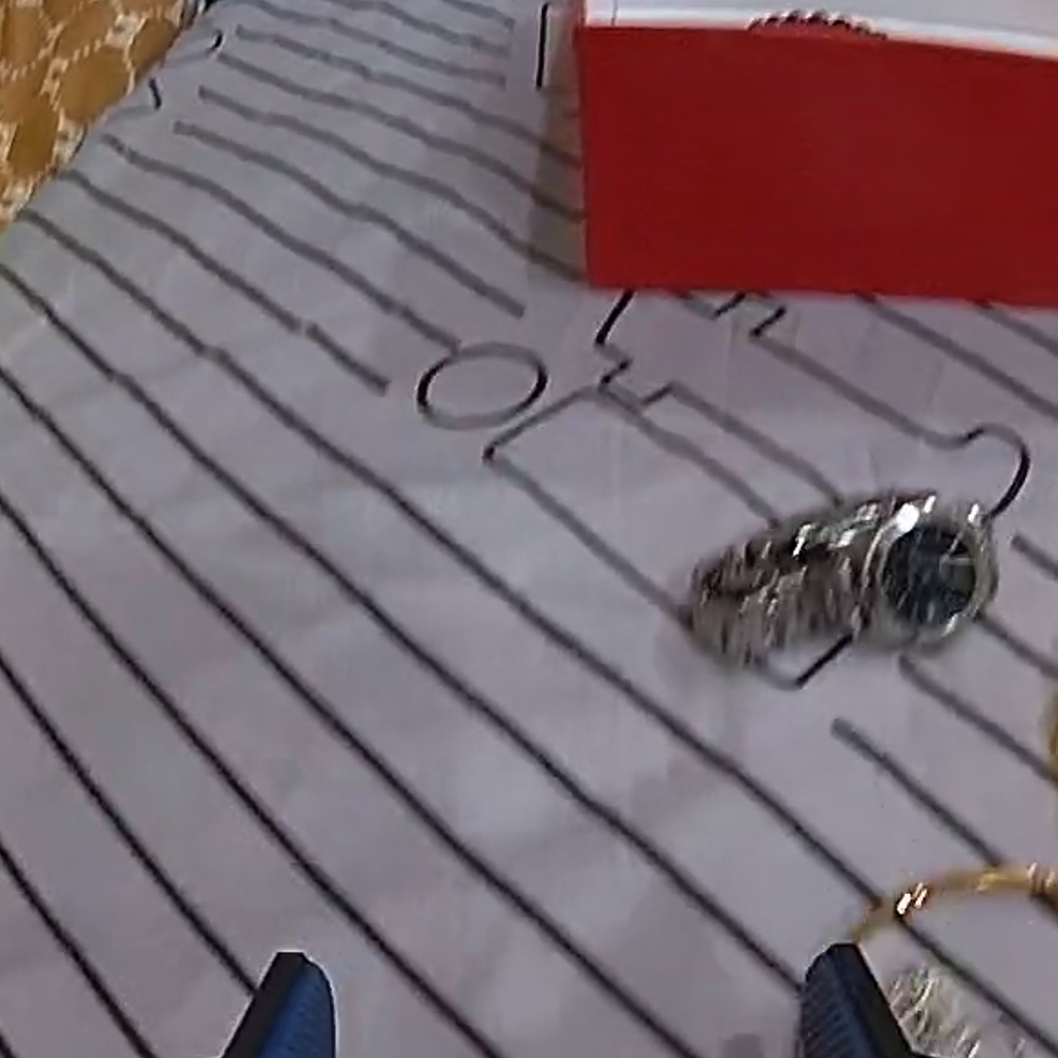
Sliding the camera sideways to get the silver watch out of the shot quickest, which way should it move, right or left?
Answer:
Left
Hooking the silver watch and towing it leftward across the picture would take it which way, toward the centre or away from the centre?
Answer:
Toward the centre
